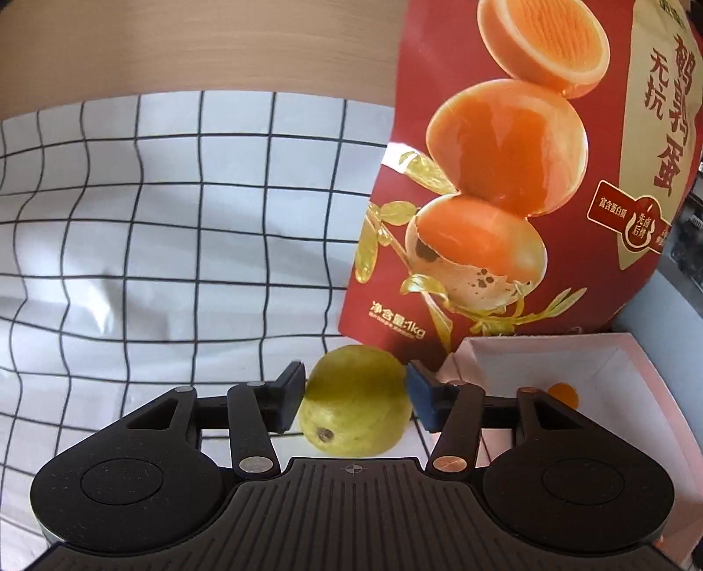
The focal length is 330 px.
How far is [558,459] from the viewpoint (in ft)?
0.180

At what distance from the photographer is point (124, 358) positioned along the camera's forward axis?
0.171 metres

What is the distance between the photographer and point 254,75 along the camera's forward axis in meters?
0.171

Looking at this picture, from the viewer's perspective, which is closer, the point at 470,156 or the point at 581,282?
the point at 470,156

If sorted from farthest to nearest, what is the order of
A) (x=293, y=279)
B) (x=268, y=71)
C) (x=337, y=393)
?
(x=293, y=279), (x=268, y=71), (x=337, y=393)

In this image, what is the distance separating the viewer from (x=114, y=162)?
176mm

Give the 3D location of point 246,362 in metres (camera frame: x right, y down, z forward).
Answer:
(-0.072, 0.049, 0.213)

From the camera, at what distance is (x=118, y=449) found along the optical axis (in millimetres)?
55

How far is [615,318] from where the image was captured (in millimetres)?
212

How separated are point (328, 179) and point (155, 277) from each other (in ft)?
0.442

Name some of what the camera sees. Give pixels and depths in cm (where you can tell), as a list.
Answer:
- pink box (633, 365)
- yellow-green guava (356, 411): 14.4 cm

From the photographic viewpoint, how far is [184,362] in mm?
195

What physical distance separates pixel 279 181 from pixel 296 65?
0.083 metres

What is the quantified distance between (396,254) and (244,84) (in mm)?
148

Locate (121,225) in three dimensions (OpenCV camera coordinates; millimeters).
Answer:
(-148, -41, 171)

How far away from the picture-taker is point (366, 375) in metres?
0.149

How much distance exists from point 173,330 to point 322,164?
0.491 ft

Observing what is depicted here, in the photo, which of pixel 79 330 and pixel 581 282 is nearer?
pixel 79 330
